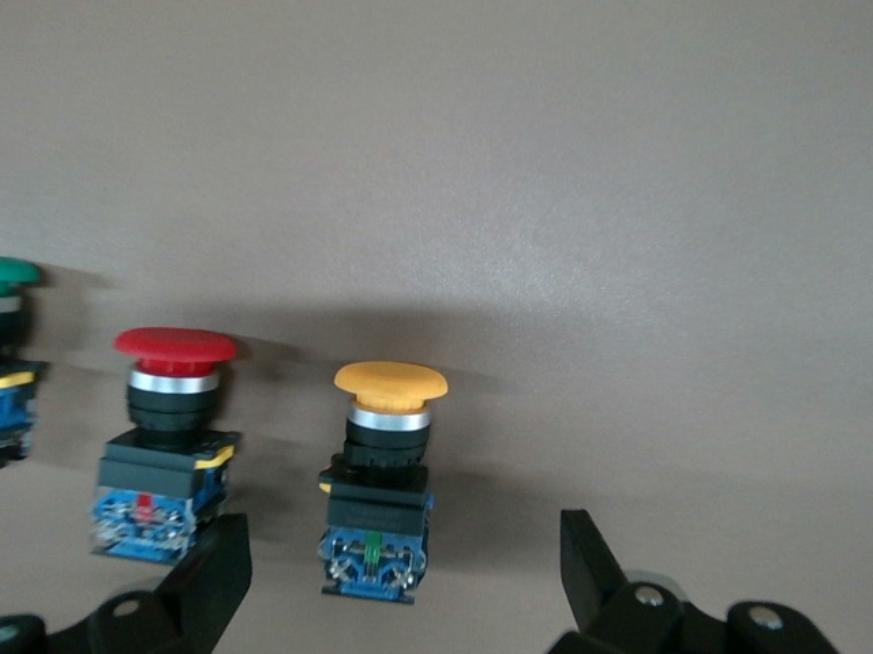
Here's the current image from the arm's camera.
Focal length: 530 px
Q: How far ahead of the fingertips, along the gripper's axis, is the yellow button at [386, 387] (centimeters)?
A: 2.0 cm.
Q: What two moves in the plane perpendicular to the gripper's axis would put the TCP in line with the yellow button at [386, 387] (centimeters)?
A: Left 0.7 cm, then up 3.8 cm.
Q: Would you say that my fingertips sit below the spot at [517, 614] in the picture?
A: No.
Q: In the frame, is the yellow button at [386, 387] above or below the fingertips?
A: Above.
